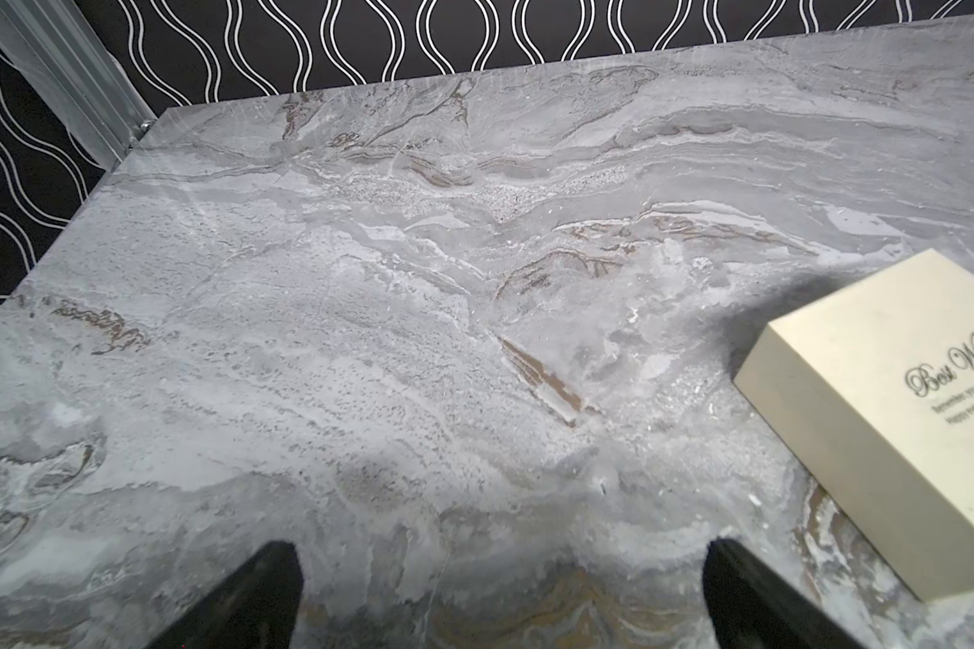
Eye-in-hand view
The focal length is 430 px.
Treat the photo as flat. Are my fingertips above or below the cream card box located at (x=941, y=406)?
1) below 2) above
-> 1) below
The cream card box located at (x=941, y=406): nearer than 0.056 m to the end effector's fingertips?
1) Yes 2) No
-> 2) No
